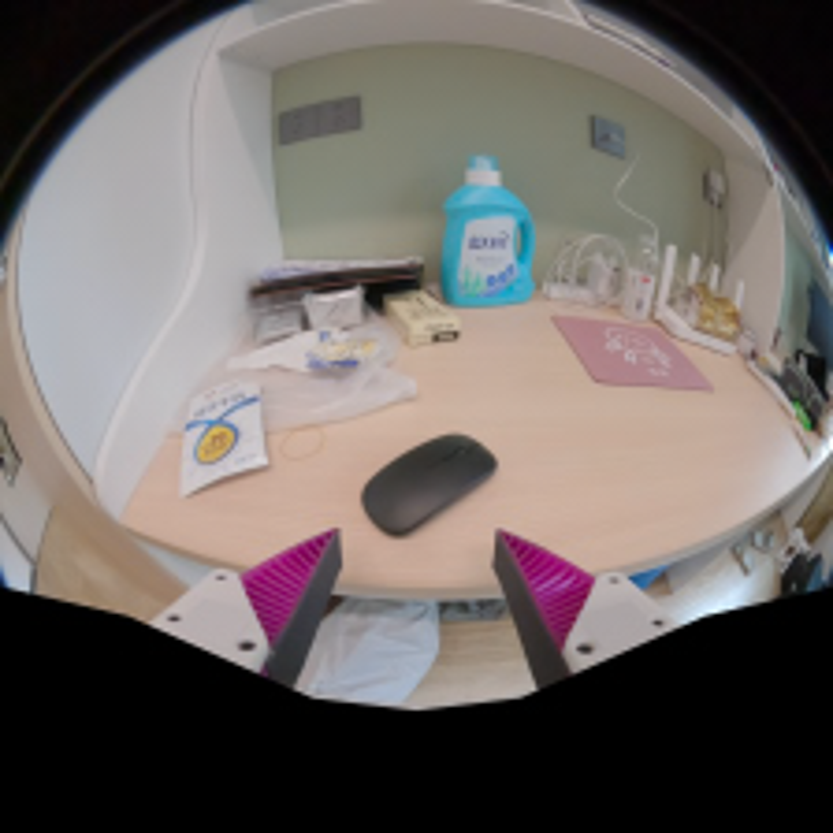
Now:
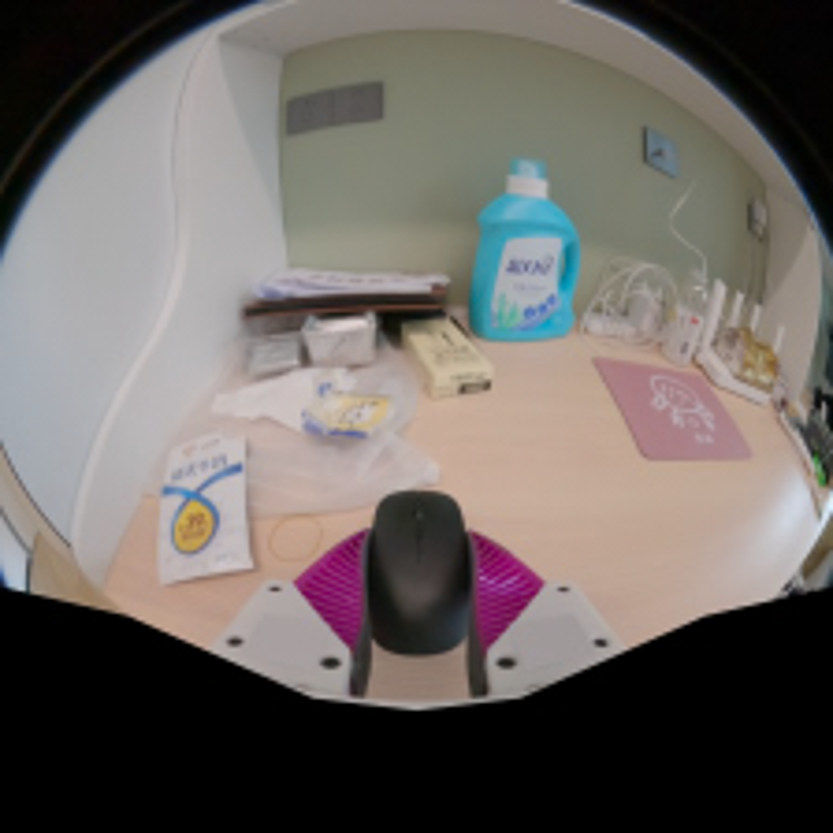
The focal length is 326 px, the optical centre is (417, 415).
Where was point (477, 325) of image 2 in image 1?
[449, 295]
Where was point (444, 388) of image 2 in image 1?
[420, 336]
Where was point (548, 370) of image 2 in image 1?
[509, 325]
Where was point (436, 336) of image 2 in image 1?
[413, 301]
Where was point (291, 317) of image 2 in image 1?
[292, 293]
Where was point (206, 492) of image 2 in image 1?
[227, 418]
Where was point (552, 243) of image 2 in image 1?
[506, 222]
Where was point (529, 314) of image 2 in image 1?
[492, 282]
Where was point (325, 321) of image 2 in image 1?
[321, 293]
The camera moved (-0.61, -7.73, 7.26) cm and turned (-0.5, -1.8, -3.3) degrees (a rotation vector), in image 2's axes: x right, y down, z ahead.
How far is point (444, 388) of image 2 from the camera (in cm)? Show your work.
Match in image 1: (420, 336)
Lens distortion: small
With the camera's turn undone = (420, 336) rotated by (0.5, 1.8, 3.3) degrees = (435, 334)
Parallax in y = 334 - 388 = -54 px
Pixels from centre = 334 - 415 = -81 px
Depth = (focal length * move down - pixels from centre * move ahead) / parallax = (326 * (-7.73) - (-81) * 7.26) / (-54) = (-2519.98 - (-588.06)) / (-54) = -1931.92 / (-54) = 35.8 cm
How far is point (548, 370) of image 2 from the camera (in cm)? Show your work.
Match in image 1: (509, 325)
Lens distortion: too large to triangulate
Estimated depth ~ 41.0 cm
